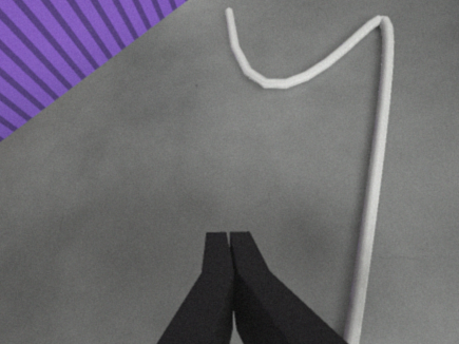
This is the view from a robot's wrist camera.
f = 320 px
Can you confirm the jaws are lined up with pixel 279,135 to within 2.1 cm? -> No.
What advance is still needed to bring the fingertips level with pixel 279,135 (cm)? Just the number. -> 7
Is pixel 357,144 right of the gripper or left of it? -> right
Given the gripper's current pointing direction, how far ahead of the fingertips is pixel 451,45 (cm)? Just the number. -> 8
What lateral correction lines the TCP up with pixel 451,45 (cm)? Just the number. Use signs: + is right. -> 12
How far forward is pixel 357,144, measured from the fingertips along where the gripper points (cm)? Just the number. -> 5
